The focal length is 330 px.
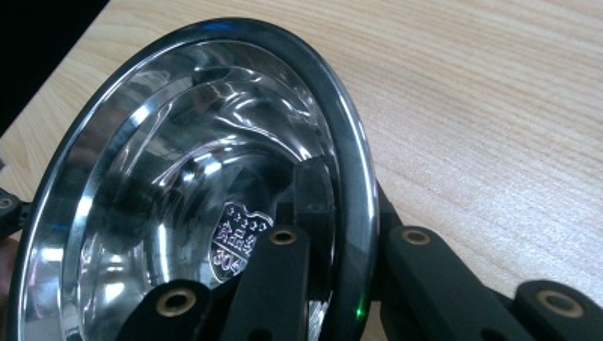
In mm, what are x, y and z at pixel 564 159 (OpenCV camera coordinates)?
(84, -4, 104)

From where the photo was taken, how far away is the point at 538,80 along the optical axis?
11.6 centimetres

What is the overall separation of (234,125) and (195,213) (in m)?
0.039

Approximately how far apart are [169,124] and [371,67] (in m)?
0.092

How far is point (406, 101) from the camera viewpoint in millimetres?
134

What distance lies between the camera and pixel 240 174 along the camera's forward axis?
12.7cm

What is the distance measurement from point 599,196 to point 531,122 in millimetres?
30

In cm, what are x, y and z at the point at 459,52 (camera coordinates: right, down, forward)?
(6.4, -4.8, 13.2)

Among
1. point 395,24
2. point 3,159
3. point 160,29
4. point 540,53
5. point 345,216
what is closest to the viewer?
point 345,216

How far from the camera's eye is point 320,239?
2.99 inches

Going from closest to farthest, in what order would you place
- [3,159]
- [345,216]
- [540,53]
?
1. [345,216]
2. [540,53]
3. [3,159]

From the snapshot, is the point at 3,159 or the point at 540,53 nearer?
the point at 540,53

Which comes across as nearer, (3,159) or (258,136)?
(258,136)

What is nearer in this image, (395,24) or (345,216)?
(345,216)

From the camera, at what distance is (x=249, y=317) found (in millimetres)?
51

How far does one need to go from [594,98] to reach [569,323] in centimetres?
9.2

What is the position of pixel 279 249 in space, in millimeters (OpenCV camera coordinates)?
(-4, 16, 68)

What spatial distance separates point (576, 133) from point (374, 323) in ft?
0.292

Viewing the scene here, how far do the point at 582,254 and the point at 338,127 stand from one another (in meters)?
0.081

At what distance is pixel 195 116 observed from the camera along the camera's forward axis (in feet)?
0.448

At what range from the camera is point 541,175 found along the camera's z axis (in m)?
0.105

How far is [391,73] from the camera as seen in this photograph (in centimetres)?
14.2

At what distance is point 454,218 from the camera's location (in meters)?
0.111
